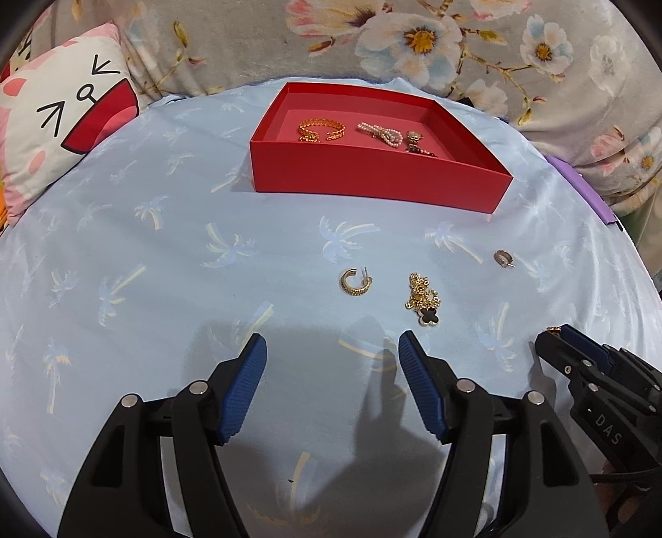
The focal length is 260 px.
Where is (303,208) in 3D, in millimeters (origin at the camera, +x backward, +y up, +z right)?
(-201, 48, -22)

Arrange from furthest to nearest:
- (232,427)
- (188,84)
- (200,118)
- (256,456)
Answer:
(188,84) > (200,118) > (256,456) > (232,427)

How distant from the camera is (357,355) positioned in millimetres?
129

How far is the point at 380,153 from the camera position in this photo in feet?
0.597

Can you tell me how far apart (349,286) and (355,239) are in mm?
43

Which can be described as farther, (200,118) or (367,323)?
(200,118)

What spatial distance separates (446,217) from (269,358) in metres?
0.189

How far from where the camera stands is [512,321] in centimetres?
14.9

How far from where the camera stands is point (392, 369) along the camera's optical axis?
125 millimetres

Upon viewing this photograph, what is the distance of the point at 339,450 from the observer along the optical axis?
0.097 metres

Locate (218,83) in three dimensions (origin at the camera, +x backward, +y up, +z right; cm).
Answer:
(-40.5, 39.8, -24.1)

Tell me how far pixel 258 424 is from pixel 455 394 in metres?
0.087

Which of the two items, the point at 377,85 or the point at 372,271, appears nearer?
the point at 372,271

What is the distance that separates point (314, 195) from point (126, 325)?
0.580 ft

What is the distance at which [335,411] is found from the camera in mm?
110

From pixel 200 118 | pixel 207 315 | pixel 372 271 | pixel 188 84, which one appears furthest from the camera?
pixel 188 84

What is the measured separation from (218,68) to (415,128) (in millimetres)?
416

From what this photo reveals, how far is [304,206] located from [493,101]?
587mm

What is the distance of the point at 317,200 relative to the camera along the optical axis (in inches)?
8.25

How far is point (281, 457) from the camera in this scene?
9.3 cm

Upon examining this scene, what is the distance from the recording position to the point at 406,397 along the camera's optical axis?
115 millimetres

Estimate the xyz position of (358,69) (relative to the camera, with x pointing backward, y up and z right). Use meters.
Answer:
(-0.412, 0.414, 0.057)
